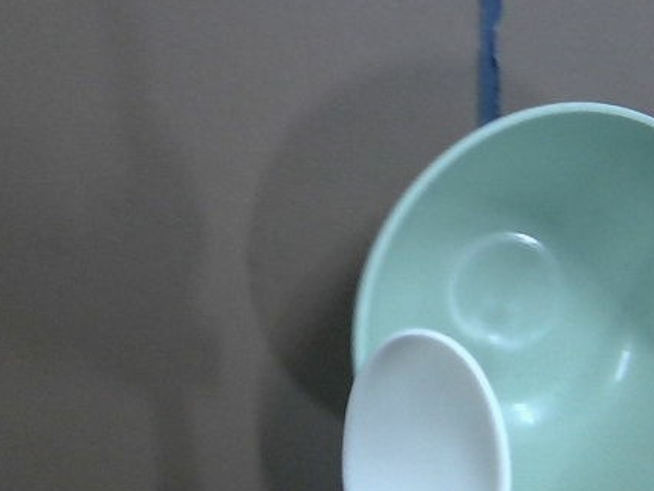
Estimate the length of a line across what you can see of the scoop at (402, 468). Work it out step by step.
Actual span ≈ 3.4 cm
Endpoints: (343, 468), (509, 468)
Apparent span = 509 − 343 = 166 px
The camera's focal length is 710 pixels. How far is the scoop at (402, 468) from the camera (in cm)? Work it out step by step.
Distance = focal length × actual span ÷ apparent span = 710 × 3.4 ÷ 166 = 14.5 cm
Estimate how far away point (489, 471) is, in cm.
14.3
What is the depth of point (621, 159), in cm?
23.5
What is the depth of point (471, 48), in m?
0.26
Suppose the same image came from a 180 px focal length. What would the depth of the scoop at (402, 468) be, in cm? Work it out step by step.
Distance = focal length × actual span ÷ apparent span = 180 × 3.4 ÷ 166 = 3.7 cm
